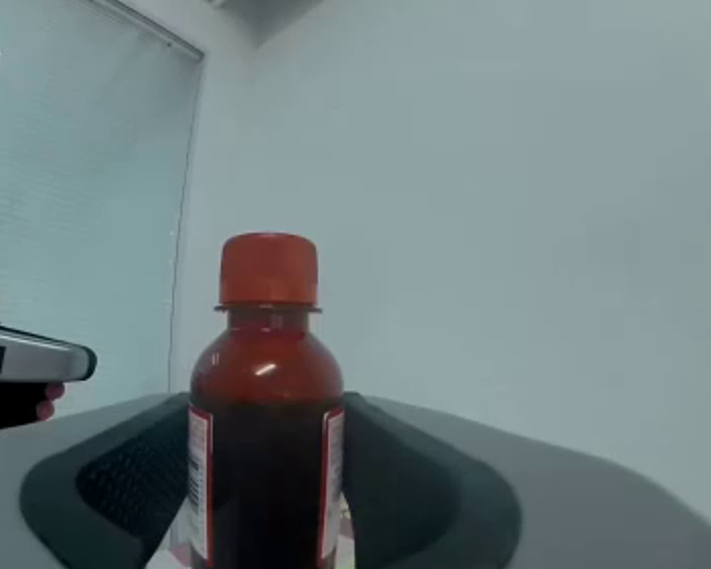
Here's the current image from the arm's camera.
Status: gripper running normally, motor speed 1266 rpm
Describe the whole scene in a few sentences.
A small bottle with a red cap and dark contents is held between the two dark jaws of a gripper. Behind it is a plain pale wall, with what looks like a covered window or glass panel on the left. At the left edge, fingertips can be seen beside a grey and black object.
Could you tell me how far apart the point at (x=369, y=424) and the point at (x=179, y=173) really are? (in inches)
Just about 42.2 inches.
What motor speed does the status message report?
1266 rpm
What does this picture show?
It shows a gripper holding a small red-capped bottle of dark liquid in front of a pale wall.
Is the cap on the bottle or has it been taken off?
The cap is on the bottle.
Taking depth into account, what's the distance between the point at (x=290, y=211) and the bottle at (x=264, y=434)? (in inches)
I'd say 38.5 inches.
